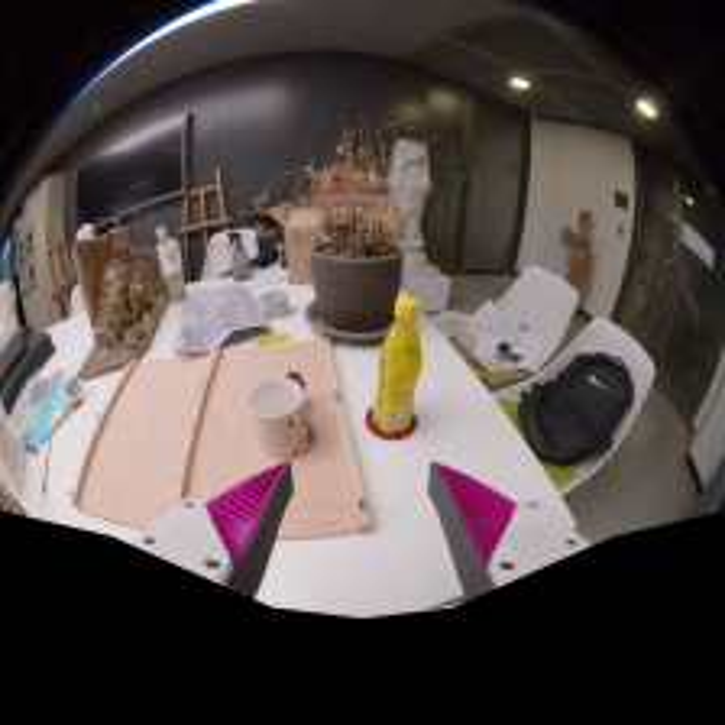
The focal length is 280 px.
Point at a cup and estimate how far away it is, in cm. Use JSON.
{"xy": [276, 406], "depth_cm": 44.8}
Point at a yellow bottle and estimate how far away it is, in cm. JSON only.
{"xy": [402, 357], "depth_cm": 37.3}
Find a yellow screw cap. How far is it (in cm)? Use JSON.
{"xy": [406, 309], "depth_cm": 34.4}
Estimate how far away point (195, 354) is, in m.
0.630
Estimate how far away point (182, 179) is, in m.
1.681
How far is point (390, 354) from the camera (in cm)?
38.0
